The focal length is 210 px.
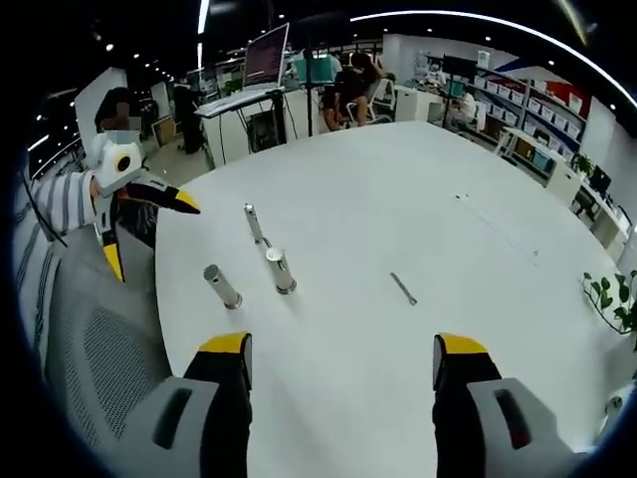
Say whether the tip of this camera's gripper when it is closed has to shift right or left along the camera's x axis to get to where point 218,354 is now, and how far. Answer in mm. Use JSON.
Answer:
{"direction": "left", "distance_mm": 57}

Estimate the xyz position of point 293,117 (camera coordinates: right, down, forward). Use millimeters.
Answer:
(-393, -1272, 1835)

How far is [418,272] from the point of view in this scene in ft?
0.885

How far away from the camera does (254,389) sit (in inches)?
6.61

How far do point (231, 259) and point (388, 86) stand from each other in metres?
3.526

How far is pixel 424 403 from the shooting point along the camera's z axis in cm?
15.4

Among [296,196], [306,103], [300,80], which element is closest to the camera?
[296,196]

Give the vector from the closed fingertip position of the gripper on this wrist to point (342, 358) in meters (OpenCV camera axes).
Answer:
(0.007, 0.058, 0.071)

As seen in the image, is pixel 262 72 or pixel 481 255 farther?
pixel 262 72

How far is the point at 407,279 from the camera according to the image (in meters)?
0.263

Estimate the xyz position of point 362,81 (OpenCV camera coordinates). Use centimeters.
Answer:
(34.9, -184.4, 187.0)

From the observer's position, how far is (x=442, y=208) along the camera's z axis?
0.367 meters

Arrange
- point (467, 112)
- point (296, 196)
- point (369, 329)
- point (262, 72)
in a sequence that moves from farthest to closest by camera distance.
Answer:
point (467, 112) > point (262, 72) > point (296, 196) > point (369, 329)

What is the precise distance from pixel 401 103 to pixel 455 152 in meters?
2.832

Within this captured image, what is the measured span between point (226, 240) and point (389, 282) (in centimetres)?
25.7

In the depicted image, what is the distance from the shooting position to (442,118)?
2885mm

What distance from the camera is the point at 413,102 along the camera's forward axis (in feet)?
8.106

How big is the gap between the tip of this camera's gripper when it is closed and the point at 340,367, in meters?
0.091

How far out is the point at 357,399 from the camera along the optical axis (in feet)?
0.542

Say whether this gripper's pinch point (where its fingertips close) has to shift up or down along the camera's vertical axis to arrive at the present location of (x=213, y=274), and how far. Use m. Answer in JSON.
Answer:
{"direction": "up", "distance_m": 0.030}

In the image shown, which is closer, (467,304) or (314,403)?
(314,403)

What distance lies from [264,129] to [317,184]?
2088 mm

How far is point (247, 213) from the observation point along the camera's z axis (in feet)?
0.874

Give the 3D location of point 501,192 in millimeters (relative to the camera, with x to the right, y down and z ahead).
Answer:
(465, -139, 433)

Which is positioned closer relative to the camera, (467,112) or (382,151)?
(382,151)

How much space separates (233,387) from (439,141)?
2.836ft

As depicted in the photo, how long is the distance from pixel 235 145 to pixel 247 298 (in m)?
1.927
